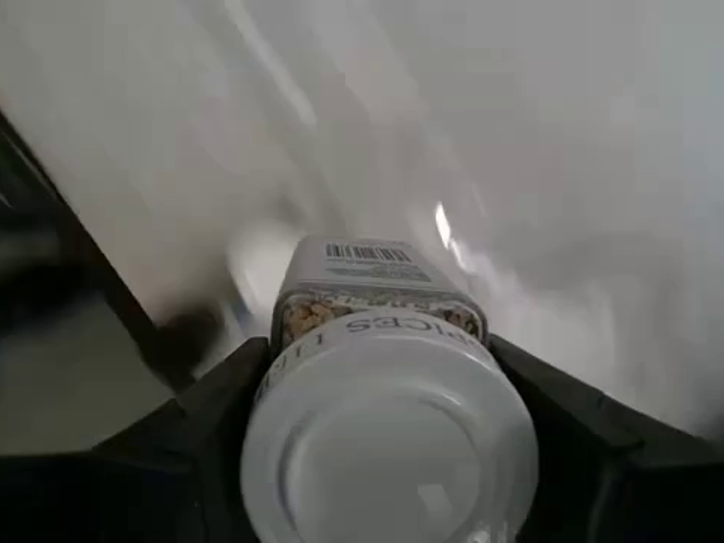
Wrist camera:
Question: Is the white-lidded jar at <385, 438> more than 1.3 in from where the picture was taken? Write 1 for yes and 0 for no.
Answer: 1

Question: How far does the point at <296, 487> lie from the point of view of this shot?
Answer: 2.9 in

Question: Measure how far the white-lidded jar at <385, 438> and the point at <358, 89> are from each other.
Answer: 10.8 in

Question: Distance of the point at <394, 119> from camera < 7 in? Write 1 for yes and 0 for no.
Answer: 0

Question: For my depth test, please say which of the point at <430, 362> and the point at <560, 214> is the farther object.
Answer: the point at <560, 214>

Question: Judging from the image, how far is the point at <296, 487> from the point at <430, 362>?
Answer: 1.1 in

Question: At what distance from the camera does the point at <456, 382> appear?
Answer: 2.9 in

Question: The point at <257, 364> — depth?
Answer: 3.5 in

